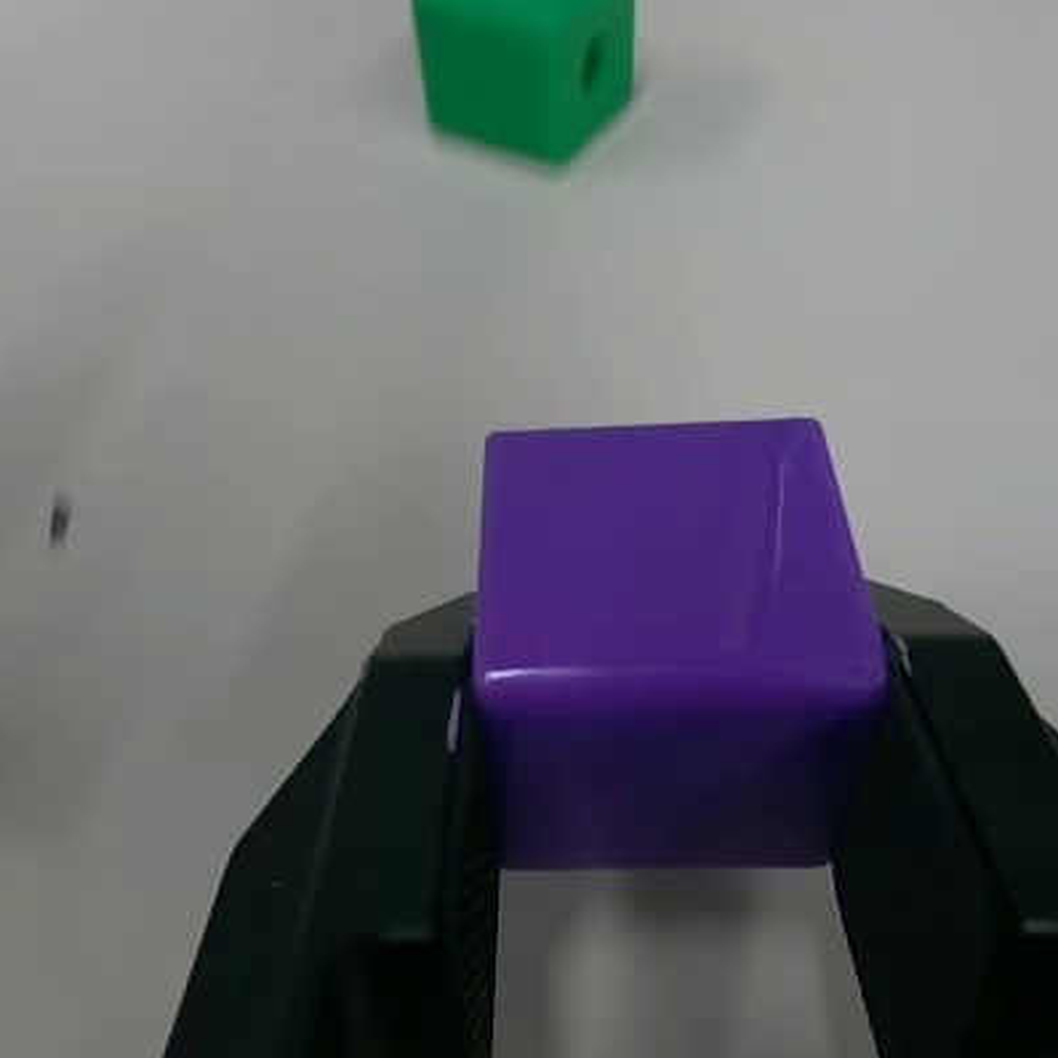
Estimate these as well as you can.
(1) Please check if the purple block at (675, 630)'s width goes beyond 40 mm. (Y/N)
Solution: N
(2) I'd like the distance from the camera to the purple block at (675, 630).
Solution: 7.3 cm
